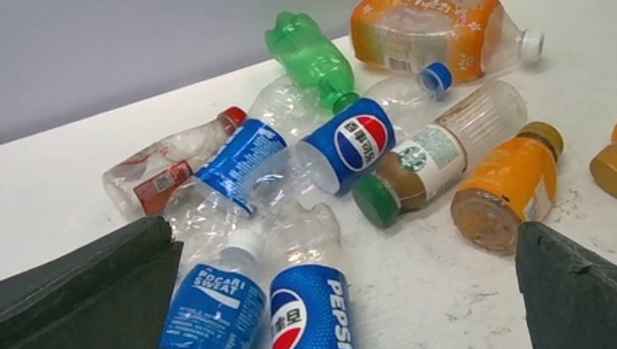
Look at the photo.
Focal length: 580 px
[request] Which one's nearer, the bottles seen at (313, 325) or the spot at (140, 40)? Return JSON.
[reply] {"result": "bottles seen at (313, 325)"}
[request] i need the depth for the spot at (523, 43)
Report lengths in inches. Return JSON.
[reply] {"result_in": 22.1}
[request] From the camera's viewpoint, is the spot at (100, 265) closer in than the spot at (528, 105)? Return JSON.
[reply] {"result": true}
